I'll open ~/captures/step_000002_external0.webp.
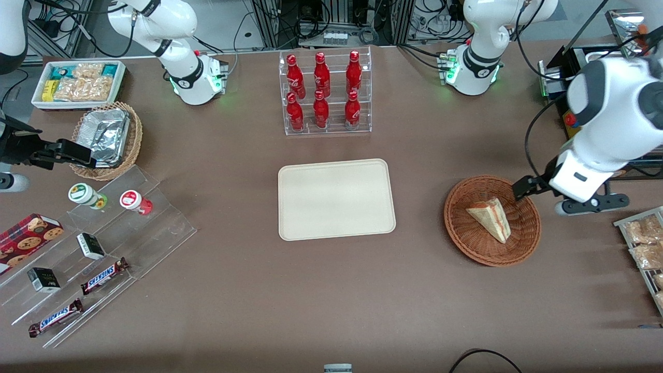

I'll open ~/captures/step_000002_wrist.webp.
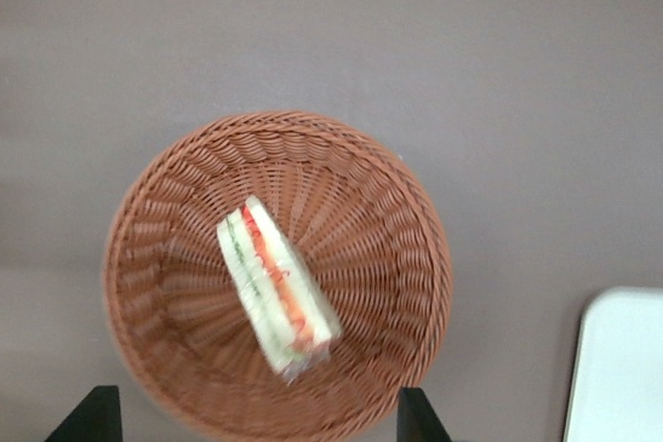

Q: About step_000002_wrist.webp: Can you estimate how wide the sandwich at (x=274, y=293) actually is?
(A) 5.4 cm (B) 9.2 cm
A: (A) 5.4 cm
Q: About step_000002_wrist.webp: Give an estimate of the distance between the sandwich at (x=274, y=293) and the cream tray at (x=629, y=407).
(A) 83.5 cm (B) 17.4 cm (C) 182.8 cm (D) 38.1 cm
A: (D) 38.1 cm
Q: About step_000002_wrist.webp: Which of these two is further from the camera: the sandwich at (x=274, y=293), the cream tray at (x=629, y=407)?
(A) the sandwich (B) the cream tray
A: (B) the cream tray
